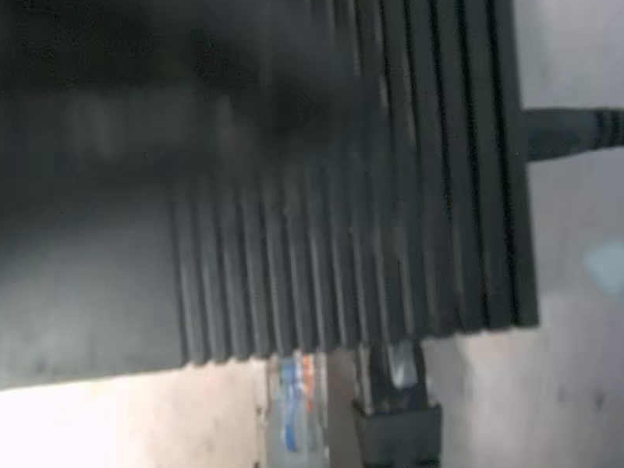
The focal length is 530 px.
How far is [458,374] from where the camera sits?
10.4 cm

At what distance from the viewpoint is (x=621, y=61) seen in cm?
10.8

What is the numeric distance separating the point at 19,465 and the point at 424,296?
0.257ft

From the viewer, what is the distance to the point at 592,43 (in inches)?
4.24

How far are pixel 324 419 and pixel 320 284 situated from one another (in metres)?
0.030

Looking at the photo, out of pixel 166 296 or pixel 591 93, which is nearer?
pixel 166 296

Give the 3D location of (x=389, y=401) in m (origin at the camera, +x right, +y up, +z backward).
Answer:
(0.012, -0.025, -0.084)

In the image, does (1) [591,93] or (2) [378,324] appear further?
(1) [591,93]

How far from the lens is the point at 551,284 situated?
0.106 meters

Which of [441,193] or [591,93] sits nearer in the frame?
[441,193]

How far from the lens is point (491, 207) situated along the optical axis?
7.5cm

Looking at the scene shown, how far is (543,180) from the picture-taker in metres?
0.106

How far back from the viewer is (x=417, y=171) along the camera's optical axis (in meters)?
0.076

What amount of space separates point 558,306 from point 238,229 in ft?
0.228

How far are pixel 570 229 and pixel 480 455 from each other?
0.148ft

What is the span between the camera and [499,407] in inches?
4.12

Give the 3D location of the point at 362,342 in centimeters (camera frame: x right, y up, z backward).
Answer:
(0.7, -1.4, -7.4)

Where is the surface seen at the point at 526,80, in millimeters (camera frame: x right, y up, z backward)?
(42, 28, -106)

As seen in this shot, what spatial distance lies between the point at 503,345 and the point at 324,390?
1.46 inches

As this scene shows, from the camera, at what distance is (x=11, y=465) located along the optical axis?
93 millimetres
